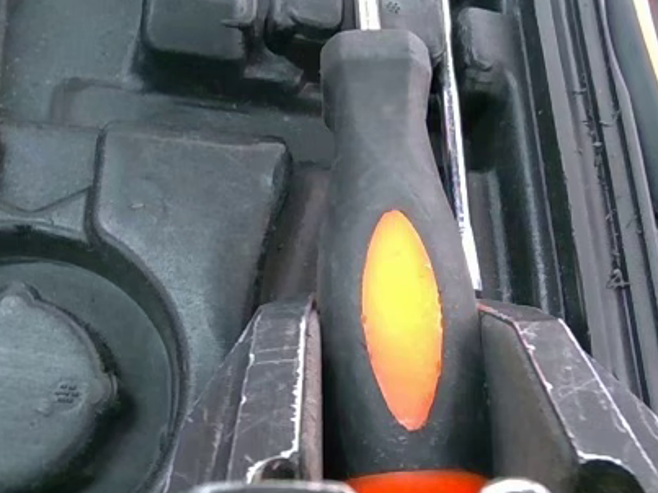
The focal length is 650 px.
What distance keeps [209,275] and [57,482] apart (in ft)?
0.14

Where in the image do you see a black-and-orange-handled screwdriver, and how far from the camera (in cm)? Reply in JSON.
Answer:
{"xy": [397, 286], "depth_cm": 8.7}

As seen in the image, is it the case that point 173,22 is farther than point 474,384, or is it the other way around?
point 173,22

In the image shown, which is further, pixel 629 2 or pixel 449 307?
pixel 629 2

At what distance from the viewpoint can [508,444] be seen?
0.244ft

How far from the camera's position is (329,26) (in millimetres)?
143

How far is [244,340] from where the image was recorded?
8.1 cm

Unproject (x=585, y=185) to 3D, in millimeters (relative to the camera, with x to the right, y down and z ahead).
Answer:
(55, -13, 138)

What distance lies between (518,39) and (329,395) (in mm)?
109

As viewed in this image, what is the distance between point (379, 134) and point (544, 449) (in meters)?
0.06

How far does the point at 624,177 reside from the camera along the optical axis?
139mm

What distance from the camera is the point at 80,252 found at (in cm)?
11.8

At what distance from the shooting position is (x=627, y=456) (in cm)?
5.9

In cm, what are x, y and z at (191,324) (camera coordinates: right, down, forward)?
(-2.3, 1.3, 10.9)

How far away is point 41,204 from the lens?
4.77 inches

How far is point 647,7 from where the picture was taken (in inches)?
6.43

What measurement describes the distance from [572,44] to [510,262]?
5.6 cm

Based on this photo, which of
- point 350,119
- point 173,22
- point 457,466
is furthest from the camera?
point 173,22
